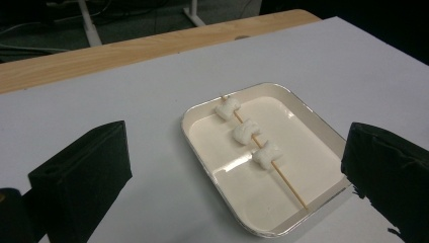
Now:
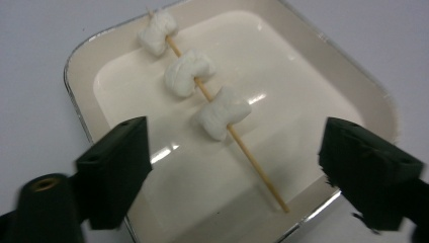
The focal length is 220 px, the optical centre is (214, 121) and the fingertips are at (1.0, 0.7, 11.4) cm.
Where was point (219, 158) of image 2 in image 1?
[266, 179]
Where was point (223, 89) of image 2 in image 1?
[268, 141]
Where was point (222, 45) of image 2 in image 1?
[260, 116]
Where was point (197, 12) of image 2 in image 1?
[246, 97]
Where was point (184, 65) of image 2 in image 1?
[247, 127]
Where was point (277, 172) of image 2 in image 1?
[300, 188]
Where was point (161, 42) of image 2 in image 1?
[231, 113]
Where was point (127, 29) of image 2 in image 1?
[210, 104]
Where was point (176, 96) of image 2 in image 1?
[240, 144]
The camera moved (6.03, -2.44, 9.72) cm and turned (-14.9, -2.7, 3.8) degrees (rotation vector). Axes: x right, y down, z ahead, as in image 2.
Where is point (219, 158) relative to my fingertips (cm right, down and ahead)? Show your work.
In image 1: (266, 179)
Lens distortion: small
Without the rotation = (266, 179) rotated by (14.9, 2.7, -3.8) degrees = (277, 117)
Disparity in x = 277 - 219 = 58 px
Pixels from centre = 277 - 214 = 63 px
Depth = (focal length * move right - pixels from centre * move ahead) / disparity = (220 * 6.03 - 63 * 9.72) / 58 = (1326.6 - 612.36) / 58 = 714.24 / 58 = 12.3 cm
Right of the camera = (x - centre x) * depth / focal length = (219 - 214) * 12.3 / 220 = 0.3 cm
Down from the camera = (y - centre y) * depth / focal length = (158 - 121) * 12.3 / 220 = 2.1 cm
From the fingertips = (right, down, depth) - fingertips = (0.3, 2.1, 12.3) - (1.0, 0.7, 11.4) = (-0.7, 1.4, 0.9) cm
Between the fingers? maybe
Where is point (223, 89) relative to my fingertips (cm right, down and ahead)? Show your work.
In image 1: (268, 141)
Lens distortion: small
Without the rotation = (268, 141) rotated by (14.9, 2.7, -3.8) degrees = (279, 79)
Disparity in x = 279 - 223 = 56 px
Pixels from centre = 279 - 214 = 65 px
Depth = (focal length * move right - pixels from centre * move ahead) / disparity = (220 * 6.03 - 65 * 9.72) / 56 = (1326.6 - 631.8) / 56 = 694.8 / 56 = 12.4 cm
Right of the camera = (x - centre x) * depth / focal length = (223 - 214) * 12.4 / 220 = 0.5 cm
Down from the camera = (y - centre y) * depth / focal length = (89 - 121) * 12.4 / 220 = -1.8 cm
From the fingertips = (right, down, depth) - fingertips = (0.5, -1.8, 12.4) - (1.0, 0.7, 11.4) = (-0.5, -2.5, 1.0) cm
Between the fingers? no
